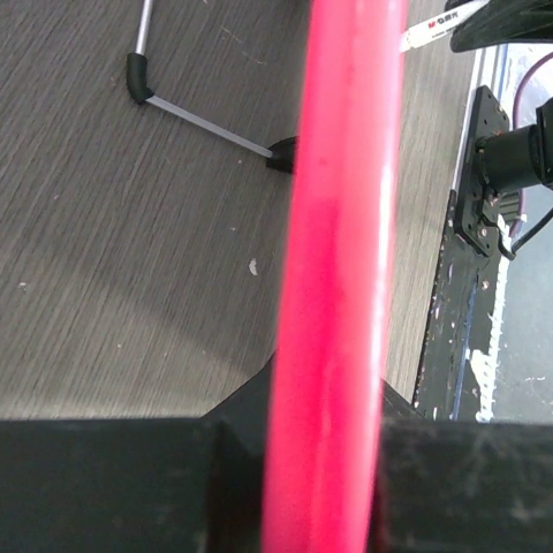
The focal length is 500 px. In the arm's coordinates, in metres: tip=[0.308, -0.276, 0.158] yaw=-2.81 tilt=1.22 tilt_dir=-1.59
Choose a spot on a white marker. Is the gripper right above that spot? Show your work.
White marker: at (437, 25)
Going straight down, the gripper lands at: (122, 357)
Error right in the picture ≈ 0.088 m
Error up in the picture ≈ 0.161 m
Picture right, in the arm's axes = (cos(yaw), sin(yaw)) = (cos(-2.81), sin(-2.81)) = (-0.946, -0.326)
Picture up, in the arm's axes = (-sin(yaw), cos(yaw)) = (0.326, -0.946)
Move = error right × picture right + error up × picture up = 0.088 × (-0.946, -0.326) + 0.161 × (0.326, -0.946) = (-0.031, -0.181) m
Goal = tip + move = (0.308, -0.276) + (-0.031, -0.181) = (0.277, -0.457) m
Distance to move = √((-0.031)² + (-0.181)²) = 0.184 m
Lined up (within 0.02 m)? 0.184 ≥ 0.02, so no
